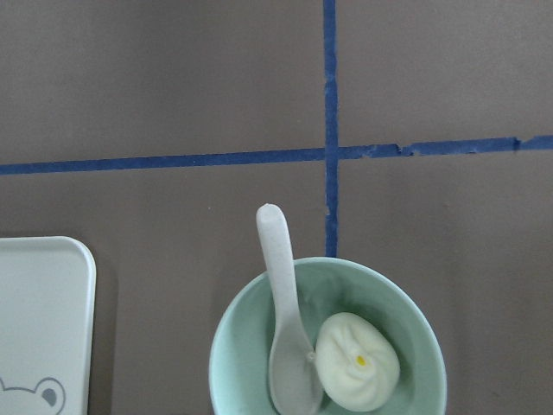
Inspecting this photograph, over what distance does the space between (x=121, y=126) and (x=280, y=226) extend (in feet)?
0.640

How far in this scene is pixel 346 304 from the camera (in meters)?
0.267

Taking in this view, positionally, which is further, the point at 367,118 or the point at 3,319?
the point at 3,319

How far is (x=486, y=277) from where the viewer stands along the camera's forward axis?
26.9cm

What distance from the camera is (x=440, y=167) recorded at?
0.286 metres

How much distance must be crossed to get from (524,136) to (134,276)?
314 mm

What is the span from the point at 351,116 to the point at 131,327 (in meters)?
0.244

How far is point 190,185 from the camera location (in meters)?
0.332

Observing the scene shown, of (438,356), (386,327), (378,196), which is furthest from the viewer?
(378,196)

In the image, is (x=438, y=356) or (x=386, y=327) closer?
(x=438, y=356)

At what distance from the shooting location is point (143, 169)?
0.345 meters

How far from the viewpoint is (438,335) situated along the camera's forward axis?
0.888ft

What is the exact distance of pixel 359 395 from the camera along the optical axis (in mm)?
241

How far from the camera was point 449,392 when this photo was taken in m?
0.264

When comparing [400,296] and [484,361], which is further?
[484,361]

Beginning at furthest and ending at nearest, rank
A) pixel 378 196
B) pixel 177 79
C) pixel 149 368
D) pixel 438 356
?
pixel 177 79, pixel 149 368, pixel 378 196, pixel 438 356

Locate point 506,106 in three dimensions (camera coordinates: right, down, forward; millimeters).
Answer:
(162, -70, 281)

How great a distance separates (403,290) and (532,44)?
0.197 m

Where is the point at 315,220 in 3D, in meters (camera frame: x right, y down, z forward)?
(0.029, 0.010, 0.302)

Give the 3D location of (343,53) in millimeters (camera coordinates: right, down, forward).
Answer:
(52, -121, 316)

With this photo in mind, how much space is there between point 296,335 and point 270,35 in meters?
0.239

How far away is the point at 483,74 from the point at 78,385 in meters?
0.396

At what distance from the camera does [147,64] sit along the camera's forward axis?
0.359 m
